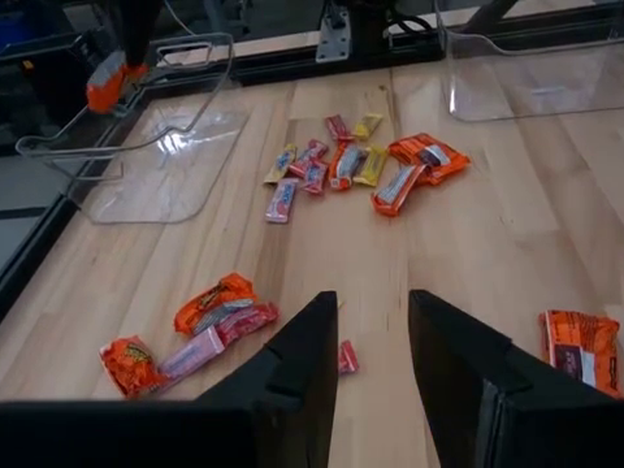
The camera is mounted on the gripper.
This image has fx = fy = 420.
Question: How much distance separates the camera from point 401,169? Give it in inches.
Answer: 16.7 in

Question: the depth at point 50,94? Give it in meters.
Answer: 2.205 m

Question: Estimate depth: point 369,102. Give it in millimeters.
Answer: 561 mm

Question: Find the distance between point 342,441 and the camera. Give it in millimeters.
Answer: 272 mm

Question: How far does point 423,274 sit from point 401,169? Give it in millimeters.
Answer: 123 mm

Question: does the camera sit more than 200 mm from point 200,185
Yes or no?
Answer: Yes

